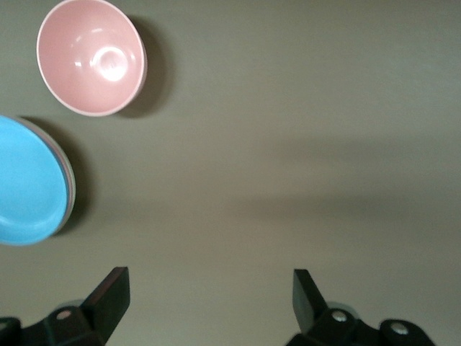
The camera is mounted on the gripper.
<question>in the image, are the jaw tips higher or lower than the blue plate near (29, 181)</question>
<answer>Lower</answer>
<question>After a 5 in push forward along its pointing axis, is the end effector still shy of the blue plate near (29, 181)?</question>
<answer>Yes</answer>
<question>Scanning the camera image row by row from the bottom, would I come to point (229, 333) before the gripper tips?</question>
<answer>Yes</answer>
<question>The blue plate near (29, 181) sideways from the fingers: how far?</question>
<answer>0.298 m left</answer>
